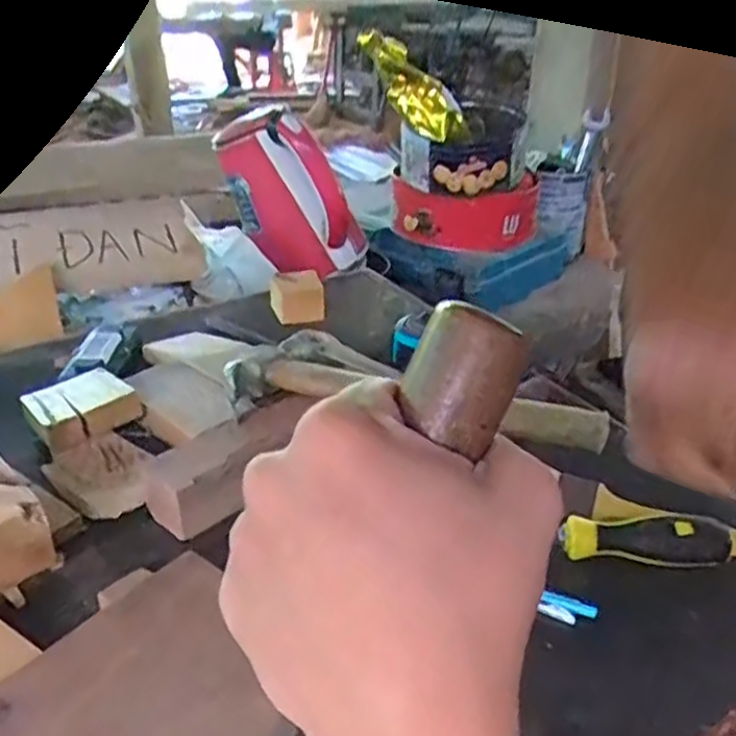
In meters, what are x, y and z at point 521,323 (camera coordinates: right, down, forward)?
(0.256, -0.074, 1.216)

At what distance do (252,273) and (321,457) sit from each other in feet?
2.269

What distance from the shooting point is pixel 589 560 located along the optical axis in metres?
0.473

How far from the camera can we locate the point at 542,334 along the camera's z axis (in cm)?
122.7

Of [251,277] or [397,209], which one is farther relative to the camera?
[397,209]

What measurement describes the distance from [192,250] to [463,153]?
366 mm

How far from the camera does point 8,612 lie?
42.3 cm

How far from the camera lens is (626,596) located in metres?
0.479

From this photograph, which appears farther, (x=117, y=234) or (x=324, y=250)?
(x=324, y=250)

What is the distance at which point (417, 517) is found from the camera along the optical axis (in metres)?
0.185

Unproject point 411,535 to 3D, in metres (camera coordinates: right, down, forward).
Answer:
(0.011, 0.042, 0.182)

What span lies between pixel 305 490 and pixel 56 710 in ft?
0.781

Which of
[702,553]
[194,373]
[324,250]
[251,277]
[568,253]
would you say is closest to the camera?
[702,553]

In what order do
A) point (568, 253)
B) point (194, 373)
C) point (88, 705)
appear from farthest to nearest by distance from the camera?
1. point (568, 253)
2. point (194, 373)
3. point (88, 705)

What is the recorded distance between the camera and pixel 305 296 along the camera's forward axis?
73.7 cm

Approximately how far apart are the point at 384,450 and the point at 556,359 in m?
1.125

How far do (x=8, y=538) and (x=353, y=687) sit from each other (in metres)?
0.303

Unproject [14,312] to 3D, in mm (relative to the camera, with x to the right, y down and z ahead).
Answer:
(-363, -57, 750)

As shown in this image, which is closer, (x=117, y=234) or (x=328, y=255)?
(x=117, y=234)

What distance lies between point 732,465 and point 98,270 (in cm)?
71.2

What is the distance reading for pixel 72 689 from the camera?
0.352m

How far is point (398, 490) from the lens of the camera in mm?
187

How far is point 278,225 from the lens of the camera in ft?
3.122
